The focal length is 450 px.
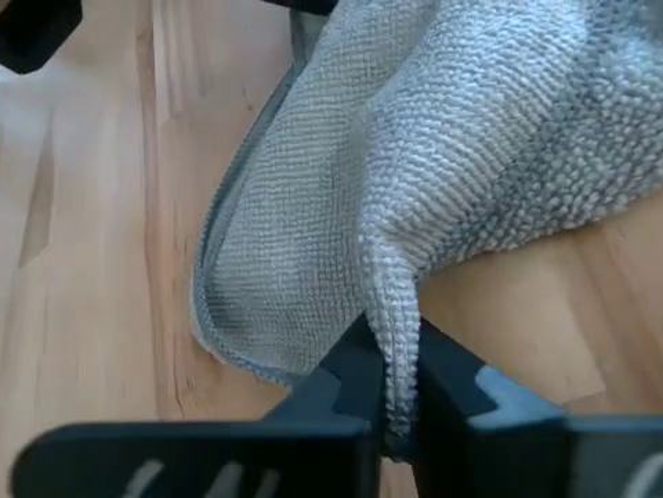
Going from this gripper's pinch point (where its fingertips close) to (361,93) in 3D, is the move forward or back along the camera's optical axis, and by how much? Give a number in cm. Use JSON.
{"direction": "forward", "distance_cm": 2.7}

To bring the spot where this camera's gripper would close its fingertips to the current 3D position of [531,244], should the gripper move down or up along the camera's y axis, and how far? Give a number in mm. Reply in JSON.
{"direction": "up", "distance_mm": 20}

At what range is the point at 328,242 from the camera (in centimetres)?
12.6

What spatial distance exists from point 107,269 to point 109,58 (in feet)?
0.492

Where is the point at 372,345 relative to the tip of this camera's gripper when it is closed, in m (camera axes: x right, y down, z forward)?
(-0.007, -0.001, -0.026)

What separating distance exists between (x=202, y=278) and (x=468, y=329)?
93mm

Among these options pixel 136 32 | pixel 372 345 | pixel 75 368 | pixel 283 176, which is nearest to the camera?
pixel 372 345

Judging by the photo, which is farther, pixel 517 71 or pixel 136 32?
pixel 136 32

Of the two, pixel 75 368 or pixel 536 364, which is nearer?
pixel 536 364

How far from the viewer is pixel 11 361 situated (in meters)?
0.236

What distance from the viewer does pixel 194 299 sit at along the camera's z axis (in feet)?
0.522

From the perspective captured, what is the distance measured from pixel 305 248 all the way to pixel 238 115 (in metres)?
0.085

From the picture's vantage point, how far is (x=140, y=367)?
175mm

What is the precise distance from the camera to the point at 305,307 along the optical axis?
0.415 ft

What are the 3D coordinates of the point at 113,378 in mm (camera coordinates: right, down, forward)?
(-87, 52, 183)

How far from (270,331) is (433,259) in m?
0.055

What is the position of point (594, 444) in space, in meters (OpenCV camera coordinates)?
(0.021, 0.015, 0.034)

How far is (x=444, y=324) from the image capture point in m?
0.112

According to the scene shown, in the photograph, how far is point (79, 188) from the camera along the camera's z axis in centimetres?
25.2

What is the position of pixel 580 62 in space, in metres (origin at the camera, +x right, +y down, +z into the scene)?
(0.055, -0.041, 0.097)

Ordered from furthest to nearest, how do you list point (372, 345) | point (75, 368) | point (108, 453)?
point (75, 368), point (372, 345), point (108, 453)

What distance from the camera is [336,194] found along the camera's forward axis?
0.425 feet

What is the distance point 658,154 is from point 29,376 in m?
0.265

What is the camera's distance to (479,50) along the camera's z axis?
102 mm

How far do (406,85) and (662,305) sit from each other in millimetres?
74

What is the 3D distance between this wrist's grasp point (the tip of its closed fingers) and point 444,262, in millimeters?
21

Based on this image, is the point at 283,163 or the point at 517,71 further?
the point at 283,163
